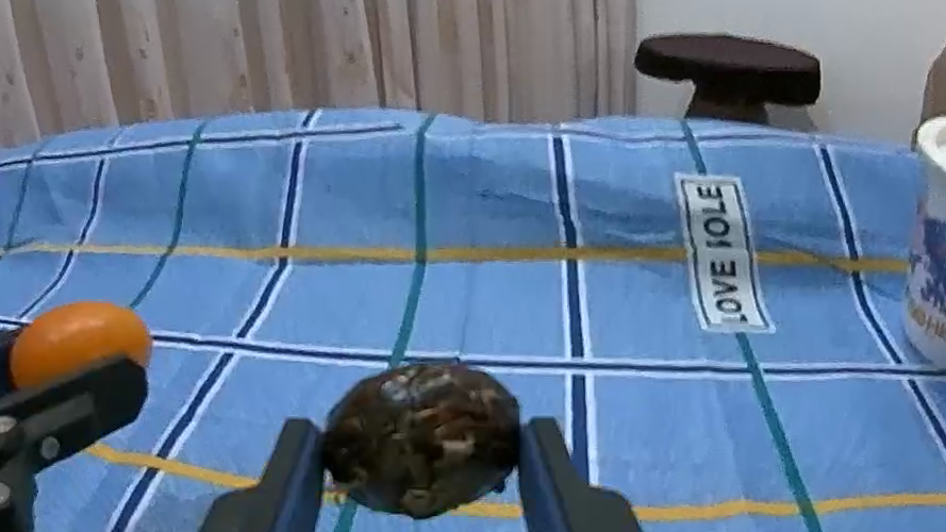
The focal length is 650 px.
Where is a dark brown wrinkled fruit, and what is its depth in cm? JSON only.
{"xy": [419, 441], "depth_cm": 11.1}
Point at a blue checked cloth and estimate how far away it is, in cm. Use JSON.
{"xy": [554, 259], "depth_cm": 32.6}
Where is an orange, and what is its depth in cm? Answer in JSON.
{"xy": [64, 341], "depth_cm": 15.3}
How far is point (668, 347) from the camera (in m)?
0.268
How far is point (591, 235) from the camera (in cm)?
32.2
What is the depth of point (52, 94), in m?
0.996
